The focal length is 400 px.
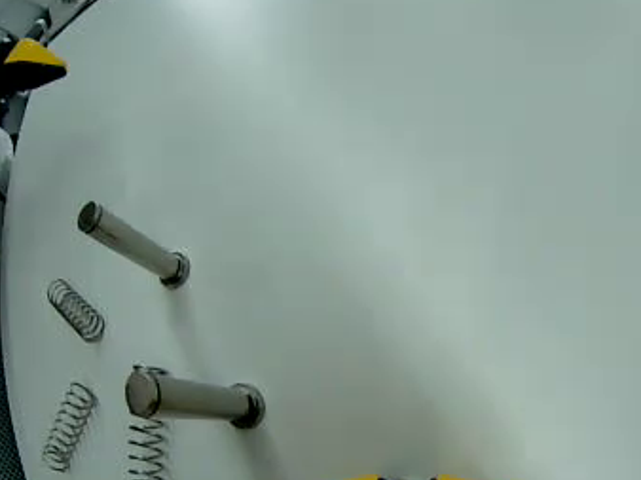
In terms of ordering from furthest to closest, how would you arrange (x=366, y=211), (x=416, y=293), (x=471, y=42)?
1. (x=471, y=42)
2. (x=366, y=211)
3. (x=416, y=293)

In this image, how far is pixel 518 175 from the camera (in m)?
0.147

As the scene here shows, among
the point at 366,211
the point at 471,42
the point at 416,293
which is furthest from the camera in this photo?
the point at 471,42

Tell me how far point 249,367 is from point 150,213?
0.108 metres

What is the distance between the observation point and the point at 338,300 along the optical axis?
0.150 m

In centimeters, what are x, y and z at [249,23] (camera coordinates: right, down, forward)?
(-6.0, -16.0, 26.5)

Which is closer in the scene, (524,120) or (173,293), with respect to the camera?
(524,120)

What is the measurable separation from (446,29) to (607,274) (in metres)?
0.161

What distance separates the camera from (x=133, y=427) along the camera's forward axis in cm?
15.5

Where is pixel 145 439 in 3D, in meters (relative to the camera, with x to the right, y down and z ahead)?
(-0.084, 0.084, 0.153)

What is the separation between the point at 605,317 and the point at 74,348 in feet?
0.838

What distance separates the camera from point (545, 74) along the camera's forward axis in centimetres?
16.6

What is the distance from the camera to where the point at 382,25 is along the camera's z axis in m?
0.216

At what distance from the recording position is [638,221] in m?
0.122

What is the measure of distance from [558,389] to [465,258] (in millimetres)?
58

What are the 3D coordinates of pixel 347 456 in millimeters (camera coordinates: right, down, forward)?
(7, 74, 124)

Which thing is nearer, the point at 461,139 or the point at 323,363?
the point at 323,363

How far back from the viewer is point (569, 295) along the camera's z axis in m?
0.121

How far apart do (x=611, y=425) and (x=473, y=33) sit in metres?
0.206

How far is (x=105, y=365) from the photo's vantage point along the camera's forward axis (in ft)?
0.582

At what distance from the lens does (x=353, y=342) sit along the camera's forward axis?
14.1 cm

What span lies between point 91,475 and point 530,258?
0.751 ft
